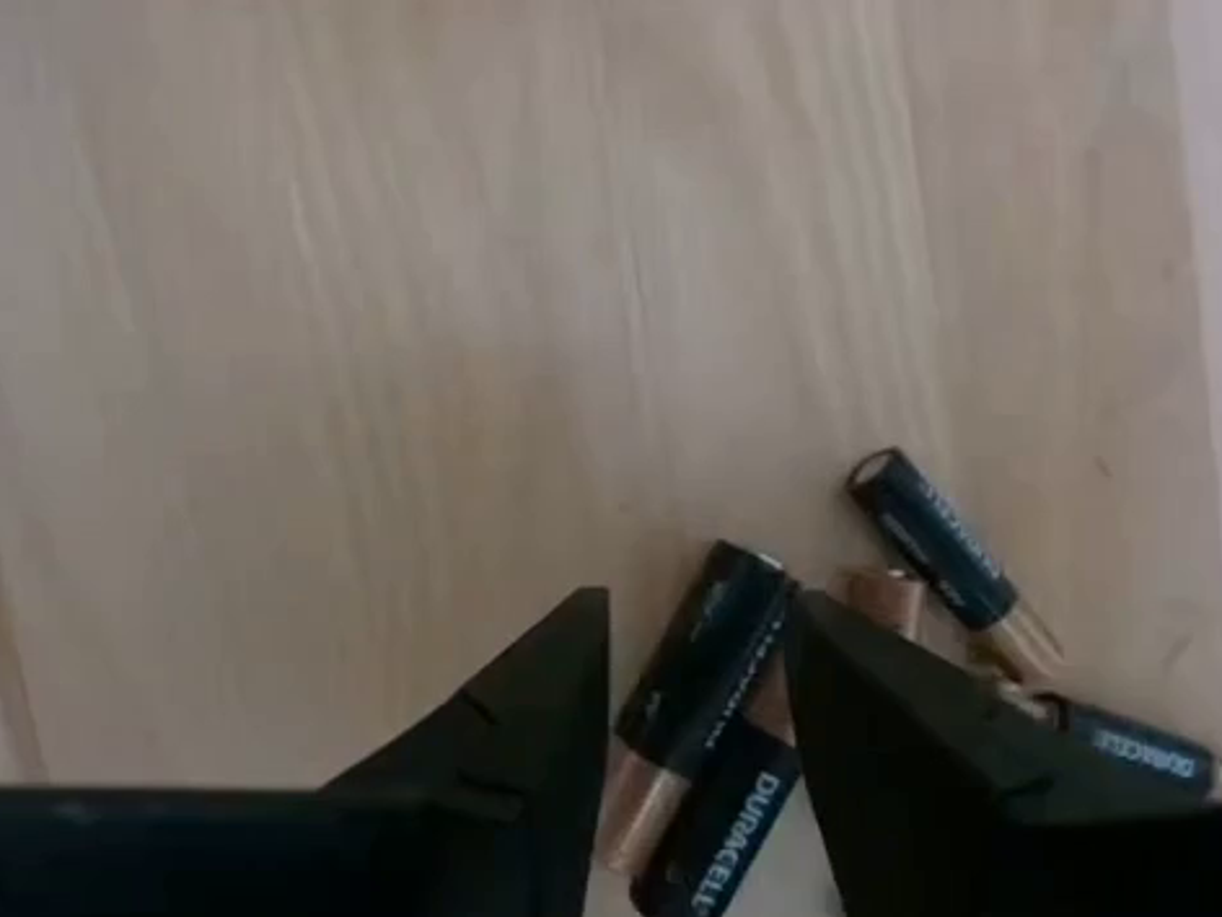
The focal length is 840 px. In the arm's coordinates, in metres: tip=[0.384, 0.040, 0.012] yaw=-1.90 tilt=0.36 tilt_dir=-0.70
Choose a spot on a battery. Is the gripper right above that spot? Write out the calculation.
Battery: at (718, 643)
Spot straight below the gripper: (689, 601)
Gap right in the image ≈ 0.004 m
Gap up in the image ≈ -0.006 m
Image right, in the arm's axes = (cos(yaw), sin(yaw)) = (cos(-1.90), sin(-1.90)) = (-0.323, -0.946)
Image up, in the arm's axes = (-sin(yaw), cos(yaw)) = (0.946, -0.323)
Move = gap right × image right + gap up × image up = 0.004 × (-0.323, -0.946) + (-0.006) × (0.946, -0.323) = (-0.007, -0.002) m
Target = tip + move = (0.384, 0.040) + (-0.007, -0.002) = (0.377, 0.038) m
Length of the move = √((-0.007)² + (-0.002)²) = 0.007 m
Lined up (within 0.02 m)? 0.007 < 0.02, so yes
